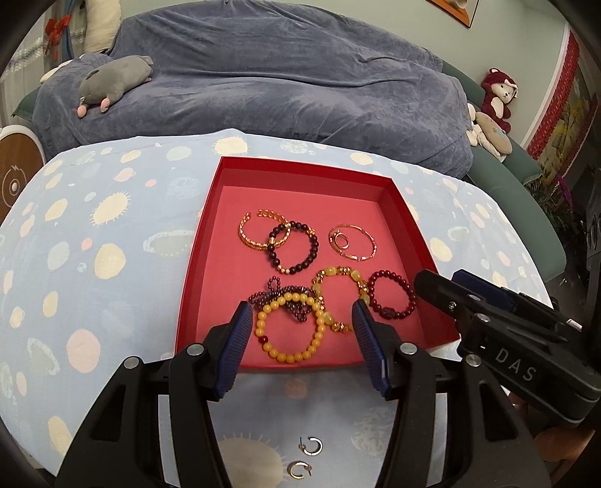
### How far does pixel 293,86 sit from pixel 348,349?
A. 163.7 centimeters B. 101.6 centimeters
B

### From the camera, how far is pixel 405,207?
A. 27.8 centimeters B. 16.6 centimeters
A

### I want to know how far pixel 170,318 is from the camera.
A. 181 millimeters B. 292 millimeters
A

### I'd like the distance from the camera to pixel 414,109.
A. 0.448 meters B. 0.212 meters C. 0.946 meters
C

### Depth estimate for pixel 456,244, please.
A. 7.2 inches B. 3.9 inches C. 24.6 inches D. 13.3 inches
D

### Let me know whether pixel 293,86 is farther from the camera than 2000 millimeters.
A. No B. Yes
A

